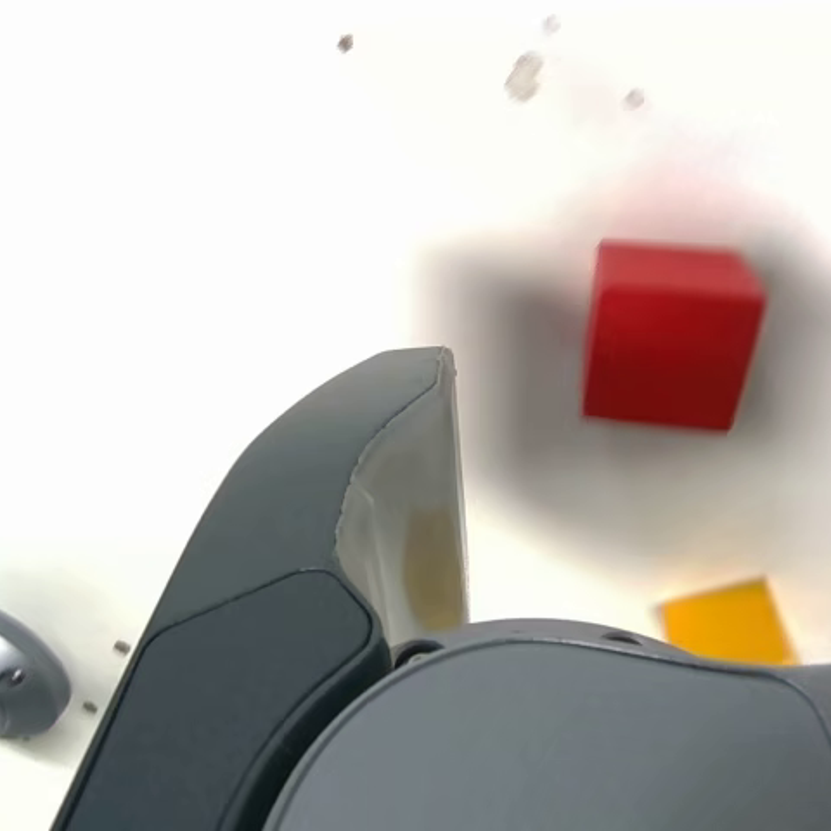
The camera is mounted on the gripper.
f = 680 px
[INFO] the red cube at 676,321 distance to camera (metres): 0.168
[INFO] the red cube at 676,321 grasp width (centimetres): 4.1
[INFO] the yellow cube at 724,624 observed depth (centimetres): 25.3
